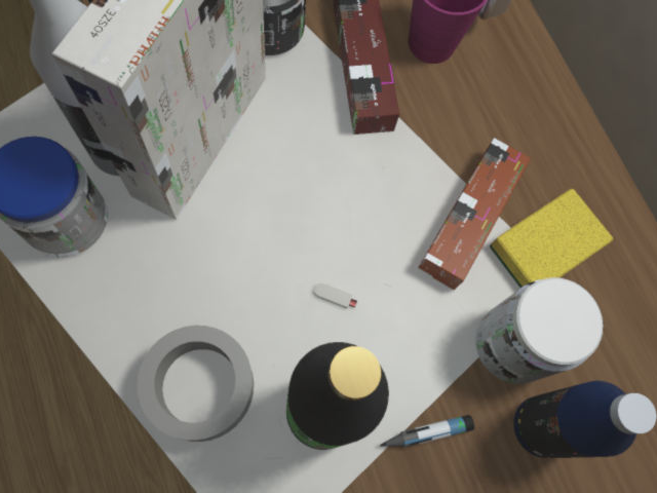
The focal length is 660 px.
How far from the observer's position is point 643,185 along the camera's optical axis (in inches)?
40.91

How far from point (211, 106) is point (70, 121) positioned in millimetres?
135

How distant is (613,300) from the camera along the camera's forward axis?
734mm

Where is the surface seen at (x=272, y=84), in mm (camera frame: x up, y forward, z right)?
(192, 788, -66)

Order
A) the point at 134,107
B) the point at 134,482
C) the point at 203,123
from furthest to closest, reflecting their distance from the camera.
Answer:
the point at 134,482
the point at 203,123
the point at 134,107

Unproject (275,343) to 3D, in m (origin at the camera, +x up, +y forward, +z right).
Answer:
(-0.101, 0.692, -0.055)

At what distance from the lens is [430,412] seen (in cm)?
68.2

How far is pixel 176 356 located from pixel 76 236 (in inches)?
6.16

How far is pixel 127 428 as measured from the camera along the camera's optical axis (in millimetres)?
1487

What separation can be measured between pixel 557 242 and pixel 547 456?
0.224 metres

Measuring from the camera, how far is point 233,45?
25.14 inches

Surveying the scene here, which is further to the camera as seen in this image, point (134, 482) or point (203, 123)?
point (134, 482)

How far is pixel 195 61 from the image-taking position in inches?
22.50

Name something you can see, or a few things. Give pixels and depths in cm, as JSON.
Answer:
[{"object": "sponge", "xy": [550, 240], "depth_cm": 71.8}, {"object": "jar", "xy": [45, 196], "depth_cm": 60.5}, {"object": "box", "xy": [474, 215], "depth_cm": 71.0}, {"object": "bottle", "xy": [335, 397], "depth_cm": 41.9}]

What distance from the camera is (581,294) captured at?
1.964ft

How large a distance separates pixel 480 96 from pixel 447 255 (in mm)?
230

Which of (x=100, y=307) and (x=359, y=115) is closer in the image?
(x=100, y=307)

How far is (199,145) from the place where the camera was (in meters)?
0.682
